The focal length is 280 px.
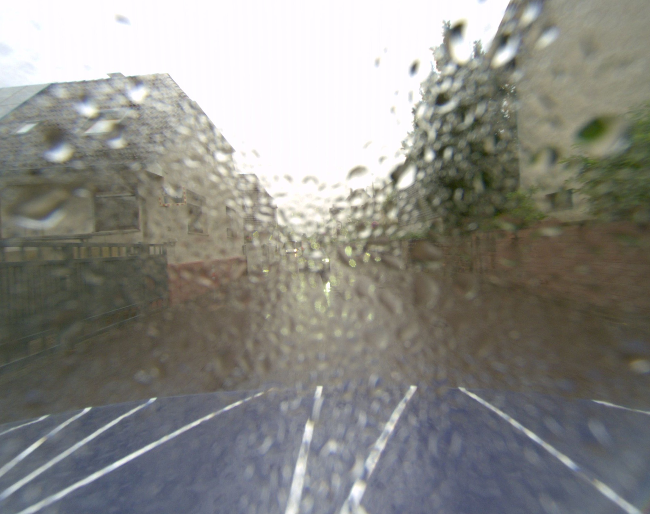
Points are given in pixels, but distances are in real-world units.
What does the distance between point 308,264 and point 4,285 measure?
12496 mm

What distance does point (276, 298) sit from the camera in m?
8.90

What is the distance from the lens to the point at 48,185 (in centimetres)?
678

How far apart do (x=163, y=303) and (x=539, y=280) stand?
27.9 feet

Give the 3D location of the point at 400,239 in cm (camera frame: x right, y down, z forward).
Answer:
(448, -110, 1666)

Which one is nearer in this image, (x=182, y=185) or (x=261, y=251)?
(x=182, y=185)

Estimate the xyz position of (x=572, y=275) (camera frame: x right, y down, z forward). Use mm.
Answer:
(4437, 326, 5097)

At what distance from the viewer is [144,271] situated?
6.18 m

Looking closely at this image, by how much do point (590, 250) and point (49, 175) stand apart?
1096 cm

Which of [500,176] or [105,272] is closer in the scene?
[105,272]

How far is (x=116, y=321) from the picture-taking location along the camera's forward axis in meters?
5.25

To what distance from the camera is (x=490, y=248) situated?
745 centimetres

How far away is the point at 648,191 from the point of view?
12.1ft

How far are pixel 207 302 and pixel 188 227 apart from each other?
249 cm

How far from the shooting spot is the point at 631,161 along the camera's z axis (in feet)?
12.7

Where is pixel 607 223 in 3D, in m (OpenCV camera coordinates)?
(4.52, -0.54, 4.53)

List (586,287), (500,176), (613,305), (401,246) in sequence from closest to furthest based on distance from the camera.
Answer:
(613,305) < (586,287) < (500,176) < (401,246)

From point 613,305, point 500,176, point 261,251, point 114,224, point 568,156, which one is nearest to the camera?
point 613,305

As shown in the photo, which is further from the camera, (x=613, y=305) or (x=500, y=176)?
(x=500, y=176)

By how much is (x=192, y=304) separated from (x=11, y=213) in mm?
5205

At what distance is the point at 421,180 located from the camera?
9388 millimetres

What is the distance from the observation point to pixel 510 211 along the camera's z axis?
7.94 meters

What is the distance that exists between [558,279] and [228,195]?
11661 mm
